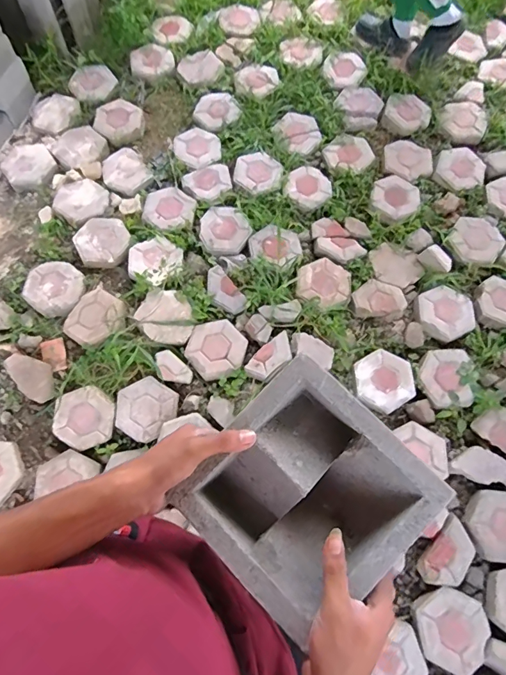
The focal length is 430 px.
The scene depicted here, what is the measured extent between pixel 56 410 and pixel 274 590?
1.236 m

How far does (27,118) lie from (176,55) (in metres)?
0.752

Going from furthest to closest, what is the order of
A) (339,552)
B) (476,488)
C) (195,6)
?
1. (195,6)
2. (476,488)
3. (339,552)

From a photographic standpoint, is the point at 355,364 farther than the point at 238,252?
No

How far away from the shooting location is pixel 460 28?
5.915 feet

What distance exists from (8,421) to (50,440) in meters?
0.156

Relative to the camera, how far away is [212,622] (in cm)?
37.2

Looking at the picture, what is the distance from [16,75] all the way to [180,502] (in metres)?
2.098

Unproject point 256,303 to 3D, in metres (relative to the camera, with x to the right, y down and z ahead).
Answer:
(0.013, -0.126, 1.577)

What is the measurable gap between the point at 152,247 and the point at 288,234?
1.734 ft

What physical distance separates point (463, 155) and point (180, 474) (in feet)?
6.278

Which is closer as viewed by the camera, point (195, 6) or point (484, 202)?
point (484, 202)

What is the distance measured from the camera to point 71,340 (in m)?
1.510

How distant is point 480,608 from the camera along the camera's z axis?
48.59 inches

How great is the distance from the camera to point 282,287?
1.507 metres

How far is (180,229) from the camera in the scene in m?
1.685

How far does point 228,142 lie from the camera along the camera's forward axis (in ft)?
6.062

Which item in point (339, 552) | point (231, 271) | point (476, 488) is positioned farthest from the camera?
point (231, 271)

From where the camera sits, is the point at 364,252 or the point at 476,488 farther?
the point at 364,252

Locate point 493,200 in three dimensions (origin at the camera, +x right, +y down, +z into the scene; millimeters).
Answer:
(971, -552, 1730)

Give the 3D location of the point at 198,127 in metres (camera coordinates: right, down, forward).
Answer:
(-0.238, -0.913, 1.859)

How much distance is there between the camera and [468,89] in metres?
1.934

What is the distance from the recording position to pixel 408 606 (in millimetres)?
1282
